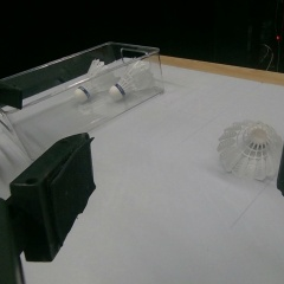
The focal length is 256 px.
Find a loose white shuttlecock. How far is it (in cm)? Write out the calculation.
Location: (249, 149)
Edge pixels: (243, 178), (254, 121)
Size in pixels = √((254 − 243)² + (178 − 121)²) = 58 px
Actual size ≈ 6.0 cm
Distance = focal length × actual size ÷ size in pixels = 256 × 6.0 ÷ 58 = 26.5 cm
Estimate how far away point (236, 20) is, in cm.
171.7
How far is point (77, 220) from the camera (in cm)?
24.7
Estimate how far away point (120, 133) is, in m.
0.369
